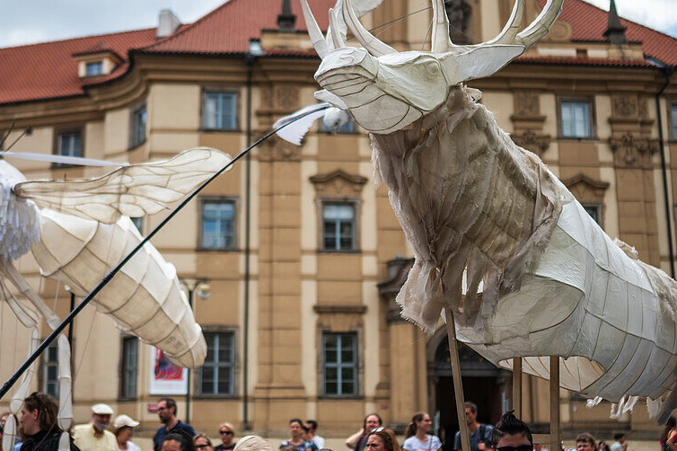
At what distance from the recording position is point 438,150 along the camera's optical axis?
4.91 m

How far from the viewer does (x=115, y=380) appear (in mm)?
24463

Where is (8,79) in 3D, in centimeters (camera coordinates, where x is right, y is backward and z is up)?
(-1123, -3050, 498)

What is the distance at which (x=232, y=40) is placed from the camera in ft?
87.1

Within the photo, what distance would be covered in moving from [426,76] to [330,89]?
0.55 meters

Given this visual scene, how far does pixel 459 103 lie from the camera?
194 inches

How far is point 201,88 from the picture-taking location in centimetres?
2530

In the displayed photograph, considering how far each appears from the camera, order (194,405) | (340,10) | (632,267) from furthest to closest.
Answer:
(194,405), (632,267), (340,10)

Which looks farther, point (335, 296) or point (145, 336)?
point (335, 296)

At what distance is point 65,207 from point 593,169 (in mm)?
19715

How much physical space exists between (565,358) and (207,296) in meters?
18.3

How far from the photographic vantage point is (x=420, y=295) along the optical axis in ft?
18.2

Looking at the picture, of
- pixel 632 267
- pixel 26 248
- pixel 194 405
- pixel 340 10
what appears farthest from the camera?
pixel 194 405

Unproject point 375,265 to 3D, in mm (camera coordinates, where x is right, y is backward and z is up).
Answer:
(1009, -24775, -1090)

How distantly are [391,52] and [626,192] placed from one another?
2235 centimetres

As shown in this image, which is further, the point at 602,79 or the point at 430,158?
the point at 602,79

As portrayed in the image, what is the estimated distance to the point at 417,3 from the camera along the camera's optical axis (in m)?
26.3

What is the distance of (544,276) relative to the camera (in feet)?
17.4

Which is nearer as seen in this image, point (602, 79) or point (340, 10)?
point (340, 10)

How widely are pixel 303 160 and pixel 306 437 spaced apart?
1272cm

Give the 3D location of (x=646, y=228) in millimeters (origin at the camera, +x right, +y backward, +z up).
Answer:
(8460, -25611, -100)

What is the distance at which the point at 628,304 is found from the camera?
5.87 meters

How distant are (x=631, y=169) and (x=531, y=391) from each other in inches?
277
